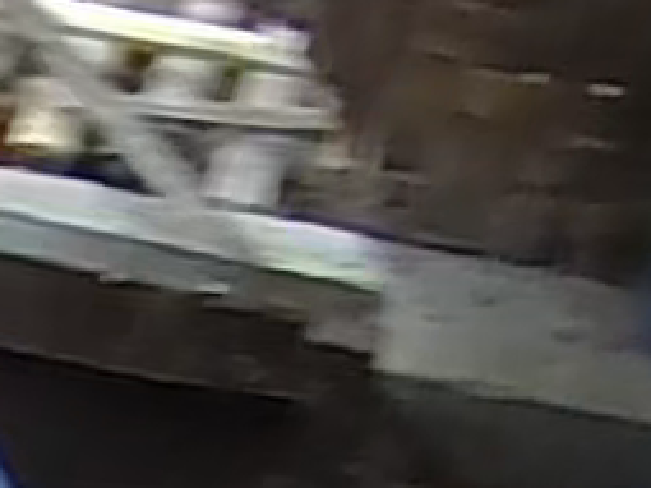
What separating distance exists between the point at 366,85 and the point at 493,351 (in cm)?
13.9

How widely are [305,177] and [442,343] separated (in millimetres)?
135

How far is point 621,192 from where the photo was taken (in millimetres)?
872

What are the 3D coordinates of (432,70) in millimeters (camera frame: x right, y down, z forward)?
(50, -81, 852)

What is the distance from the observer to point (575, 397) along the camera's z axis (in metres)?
0.83

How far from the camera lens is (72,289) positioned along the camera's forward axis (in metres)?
0.72

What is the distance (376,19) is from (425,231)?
11.7 cm

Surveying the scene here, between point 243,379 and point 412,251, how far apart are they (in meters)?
0.19

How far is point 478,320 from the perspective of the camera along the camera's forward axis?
0.86 m

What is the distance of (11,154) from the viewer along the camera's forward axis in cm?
91.8

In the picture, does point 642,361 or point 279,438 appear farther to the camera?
point 642,361

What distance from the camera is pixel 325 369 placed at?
694 mm

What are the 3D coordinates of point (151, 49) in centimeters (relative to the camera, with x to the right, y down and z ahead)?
(-9.3, -10.4, 97.2)

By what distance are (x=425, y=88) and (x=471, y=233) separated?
0.08m

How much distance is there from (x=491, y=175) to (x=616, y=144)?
0.06 metres

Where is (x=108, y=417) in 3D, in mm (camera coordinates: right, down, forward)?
(-91, 73, 766)

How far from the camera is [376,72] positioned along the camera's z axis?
2.825 feet

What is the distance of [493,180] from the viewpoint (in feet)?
2.88

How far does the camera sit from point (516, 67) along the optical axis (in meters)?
0.85
